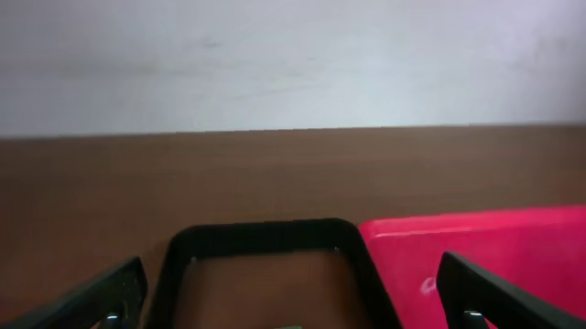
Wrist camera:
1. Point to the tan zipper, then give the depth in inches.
There isn't a tan zipper in this view.
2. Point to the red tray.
(476,242)
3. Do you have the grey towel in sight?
No.
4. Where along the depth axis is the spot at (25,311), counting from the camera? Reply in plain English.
The spot at (25,311) is at a depth of 10.3 inches.
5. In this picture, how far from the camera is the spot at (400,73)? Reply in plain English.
From the lens, the spot at (400,73) is about 24.0 inches away.
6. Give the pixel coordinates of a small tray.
(265,239)
